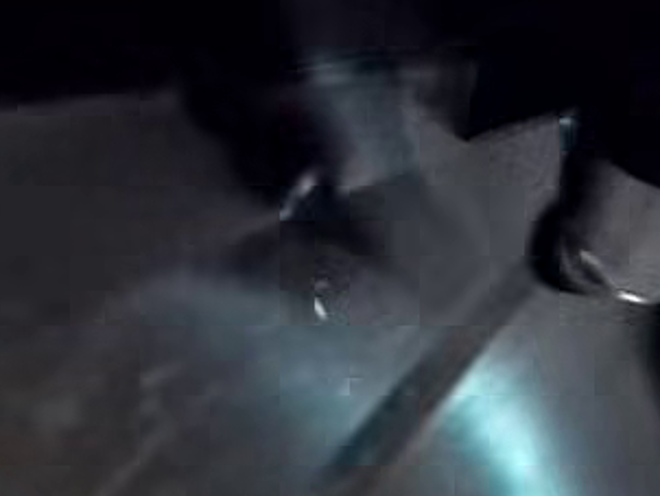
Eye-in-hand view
| depth to the surface at (60, 123) (centimetres) | 6.2 |
| shallower of the surface at (460, 55) and the surface at (586, 394) | surface at (460, 55) |
| the surface at (333, 346) camera depth (centimetres) | 9.3 |
| more remote of the surface at (492, 385) and the surface at (348, 121) | surface at (492, 385) |
| real distance the surface at (272, 390) to the surface at (586, 394) (centimetres) | 8.1 |
